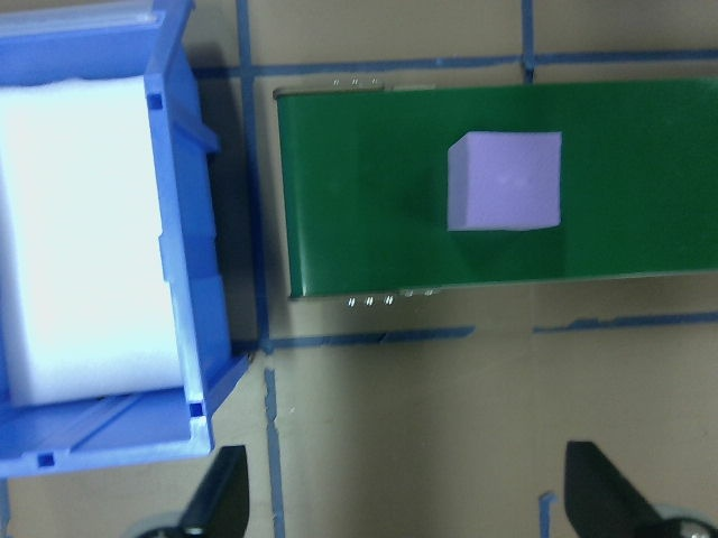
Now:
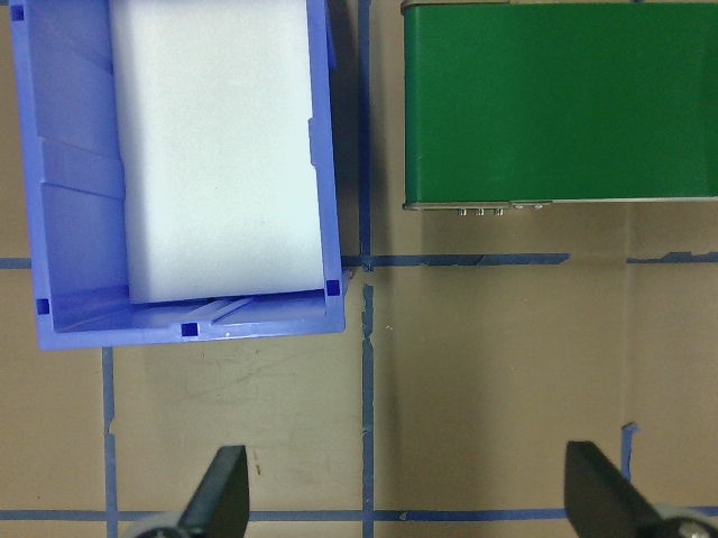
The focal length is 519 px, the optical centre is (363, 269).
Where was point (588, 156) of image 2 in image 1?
[473, 240]
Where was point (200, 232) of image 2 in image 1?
[82, 330]
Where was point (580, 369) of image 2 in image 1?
[491, 442]
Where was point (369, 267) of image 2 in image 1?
[269, 350]
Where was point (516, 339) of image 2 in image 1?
[425, 415]
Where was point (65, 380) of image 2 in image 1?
out of view
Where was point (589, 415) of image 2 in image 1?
[503, 488]
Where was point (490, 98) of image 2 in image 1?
[370, 185]
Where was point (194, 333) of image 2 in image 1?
[51, 463]
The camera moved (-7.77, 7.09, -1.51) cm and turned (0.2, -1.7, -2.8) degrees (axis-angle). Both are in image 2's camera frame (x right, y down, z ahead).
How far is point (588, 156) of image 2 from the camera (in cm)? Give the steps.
Same point in image 1: (473, 240)
Lens distortion: small
Corrected for the turn = (473, 240) rotated by (-0.2, 1.7, 2.8) degrees = (490, 247)
Shift in x = 490 - 588 = -98 px
Pixels from centre = 490 - 363 = 127 px
Depth = (focal length * move right - pixels from centre * move ahead) / shift = (519 * (-7.77) - 127 * (-1.51)) / (-98) = (-4032.63 - (-191.77)) / (-98) = -3840.86 / (-98) = 39.2 cm
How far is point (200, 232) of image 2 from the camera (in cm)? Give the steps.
Same point in image 1: (82, 330)
Lens distortion: small
Corrected for the turn = (82, 330) rotated by (-0.2, 1.7, 2.8) degrees = (99, 318)
Shift in x = 99 - 200 = -101 px
Pixels from centre = 99 - 363 = -264 px
Depth = (focal length * move right - pixels from centre * move ahead) / shift = (519 * (-7.77) - (-264) * (-1.51)) / (-101) = (-4032.63 - 398.64) / (-101) = -4431.27 / (-101) = 43.9 cm
